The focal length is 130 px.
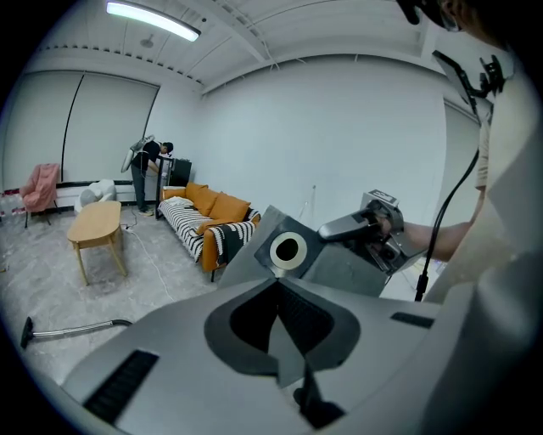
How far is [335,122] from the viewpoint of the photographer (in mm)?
1022

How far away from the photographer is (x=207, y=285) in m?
1.041

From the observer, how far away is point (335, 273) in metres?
0.145

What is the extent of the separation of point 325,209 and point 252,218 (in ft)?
2.576

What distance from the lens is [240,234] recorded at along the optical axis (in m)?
1.170

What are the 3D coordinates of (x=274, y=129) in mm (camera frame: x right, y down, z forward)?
(0, -1054, 1366)

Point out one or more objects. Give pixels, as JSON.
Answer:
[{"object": "long ceiling lamp", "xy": [153, 21]}]

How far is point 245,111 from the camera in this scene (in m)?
1.567

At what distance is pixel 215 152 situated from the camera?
197.4 centimetres

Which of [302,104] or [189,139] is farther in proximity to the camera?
[189,139]

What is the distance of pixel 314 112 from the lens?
43.60 inches

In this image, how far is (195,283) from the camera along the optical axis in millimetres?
1017

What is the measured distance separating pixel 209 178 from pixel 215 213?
3.249 feet

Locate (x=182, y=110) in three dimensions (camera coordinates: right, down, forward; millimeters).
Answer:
(-1980, -2308, 1946)

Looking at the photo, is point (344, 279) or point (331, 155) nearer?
point (344, 279)

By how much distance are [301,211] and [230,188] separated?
1127mm

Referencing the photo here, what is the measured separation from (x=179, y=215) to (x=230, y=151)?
45.76 inches

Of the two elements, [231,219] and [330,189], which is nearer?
[330,189]
